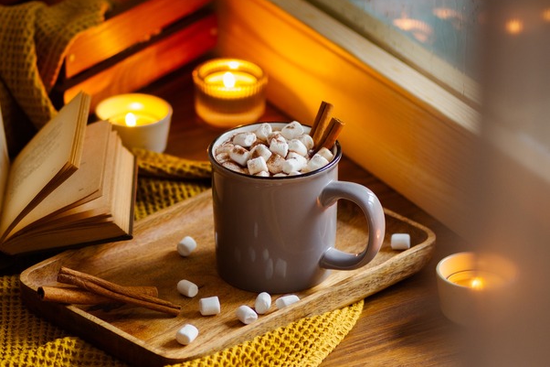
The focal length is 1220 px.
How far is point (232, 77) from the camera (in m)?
1.138
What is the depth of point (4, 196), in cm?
95.4
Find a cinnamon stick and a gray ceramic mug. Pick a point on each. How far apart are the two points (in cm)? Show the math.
Cinnamon stick: at (116, 291), depth ≈ 85.1 cm
Gray ceramic mug: at (285, 225), depth ≈ 83.7 cm
Difference across the image ≈ 12.6 cm
Depth difference = 85.1 − 83.7 = 1.4 cm
Distance = √(difference across the image² + depth difference²) = √(12.6² + 1.4²) = 12.7 cm
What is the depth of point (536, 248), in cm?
43.0
